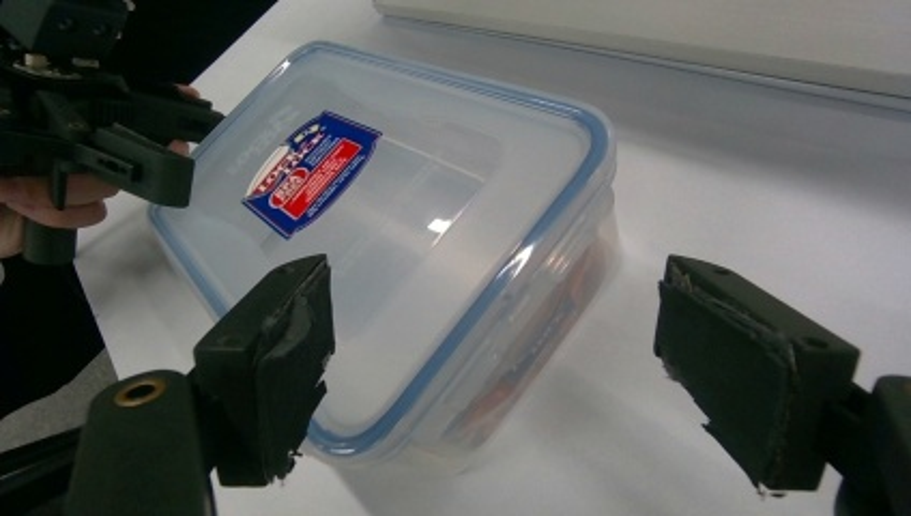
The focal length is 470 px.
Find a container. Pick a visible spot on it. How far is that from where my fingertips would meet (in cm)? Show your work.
Where the fingertips would meet: at (491, 284), depth ≈ 11.2 cm
Container: at (413, 168), depth ≈ 15.0 cm
Forward = object depth - fingertip depth = 15.0 - 11.2 = 3.8 cm
Right of the fingertips ≈ -2.2 cm
Down from the fingertips ≈ -3.5 cm
Total distance = sqrt(forward^2 + right^2 + down^2) = sqrt(3.8^2 + (-2.2)^2 + (-3.5)^2) = 5.6 cm
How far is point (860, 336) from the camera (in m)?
0.14
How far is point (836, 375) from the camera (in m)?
0.06
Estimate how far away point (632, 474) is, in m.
0.15
